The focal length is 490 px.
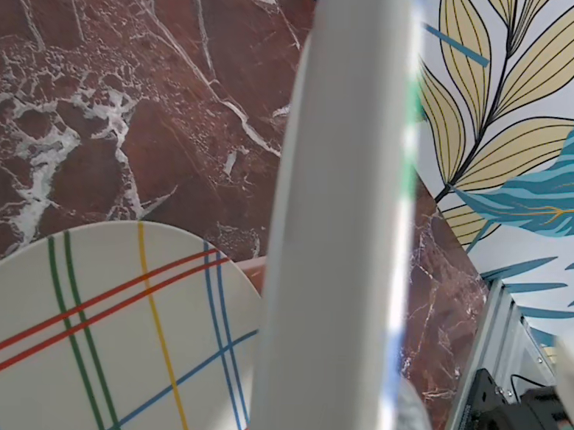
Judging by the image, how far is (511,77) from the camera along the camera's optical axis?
726 mm

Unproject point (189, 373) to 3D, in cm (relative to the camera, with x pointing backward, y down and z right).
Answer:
(-27.6, 8.7, -5.7)

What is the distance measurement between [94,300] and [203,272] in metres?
0.07

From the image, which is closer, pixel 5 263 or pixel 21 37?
pixel 5 263

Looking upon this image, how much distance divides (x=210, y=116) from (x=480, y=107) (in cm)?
44.5

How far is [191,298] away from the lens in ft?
0.91

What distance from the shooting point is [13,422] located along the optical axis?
197mm

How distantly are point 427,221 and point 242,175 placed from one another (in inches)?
13.79

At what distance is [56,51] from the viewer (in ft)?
1.28

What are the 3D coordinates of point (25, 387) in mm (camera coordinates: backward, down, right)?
(-202, 71, -114)

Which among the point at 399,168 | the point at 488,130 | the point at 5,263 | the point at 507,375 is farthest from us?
the point at 488,130

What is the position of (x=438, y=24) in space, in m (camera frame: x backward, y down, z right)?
(-0.746, -0.243, 0.208)

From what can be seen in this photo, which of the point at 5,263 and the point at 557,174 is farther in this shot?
the point at 557,174

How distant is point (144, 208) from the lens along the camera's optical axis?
385 mm

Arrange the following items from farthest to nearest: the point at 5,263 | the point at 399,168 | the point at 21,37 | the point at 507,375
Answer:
the point at 507,375 > the point at 21,37 > the point at 5,263 > the point at 399,168

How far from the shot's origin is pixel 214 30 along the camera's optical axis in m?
0.55

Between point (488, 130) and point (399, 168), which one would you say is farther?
point (488, 130)

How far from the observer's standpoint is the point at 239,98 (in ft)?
1.74

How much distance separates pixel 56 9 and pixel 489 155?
60.9 centimetres

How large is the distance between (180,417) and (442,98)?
642 mm

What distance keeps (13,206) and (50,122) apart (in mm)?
73

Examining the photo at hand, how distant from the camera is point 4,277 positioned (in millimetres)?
193

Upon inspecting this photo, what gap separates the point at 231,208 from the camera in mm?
454
